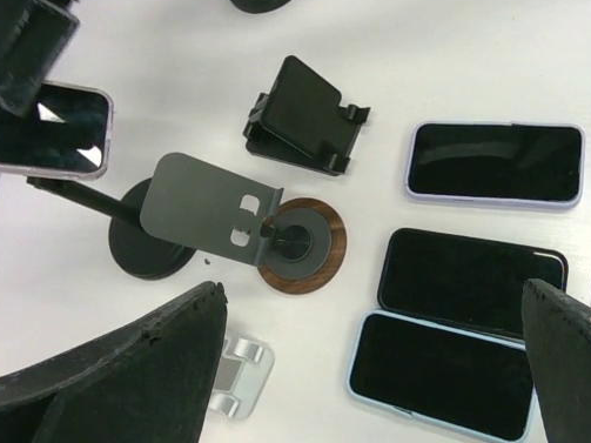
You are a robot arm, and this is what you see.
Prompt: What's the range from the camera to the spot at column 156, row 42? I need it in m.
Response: The camera is 0.662 metres from the spot at column 156, row 42.

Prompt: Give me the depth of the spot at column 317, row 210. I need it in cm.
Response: Maybe 48.9 centimetres.

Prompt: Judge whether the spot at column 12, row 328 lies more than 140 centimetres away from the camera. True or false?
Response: false

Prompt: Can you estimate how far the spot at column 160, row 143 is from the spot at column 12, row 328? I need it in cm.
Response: About 26.2 centimetres, straight-line.

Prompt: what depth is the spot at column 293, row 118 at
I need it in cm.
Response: 44.7 centimetres, roughly.

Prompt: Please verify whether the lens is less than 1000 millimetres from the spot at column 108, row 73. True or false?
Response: true

